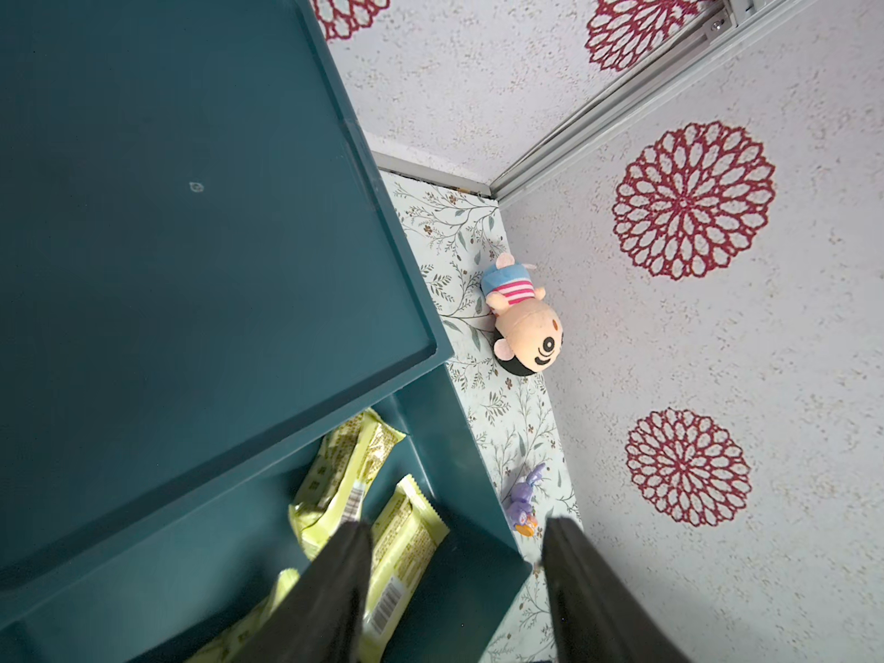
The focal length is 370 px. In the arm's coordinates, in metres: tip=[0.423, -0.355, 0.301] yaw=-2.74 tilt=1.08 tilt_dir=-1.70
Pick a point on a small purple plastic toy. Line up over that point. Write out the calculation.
Small purple plastic toy: at (520, 509)
Going straight down, the gripper lands at: (278, 517)
Offset right in the image ≈ 0.349 m
Offset up in the image ≈ -0.009 m (as if seen from straight overhead; perspective puts the point's pixel above the landing spot)
Image right, in the arm's axes = (cos(yaw), sin(yaw)) = (cos(-2.74), sin(-2.74)) = (-0.920, -0.391)
Image up, in the arm's axes = (-sin(yaw), cos(yaw)) = (0.391, -0.920)
Move = offset right × image right + offset up × image up = 0.349 × (-0.920, -0.391) + (-0.009) × (0.391, -0.920) = (-0.325, -0.128) m
Target = tip + move = (0.423, -0.355) + (-0.325, -0.128) = (0.098, -0.483) m
Distance to move = √((-0.325)² + (-0.128)²) = 0.349 m
Lined up to begin with (within 0.02 m)? 0.349 ≥ 0.02, so no
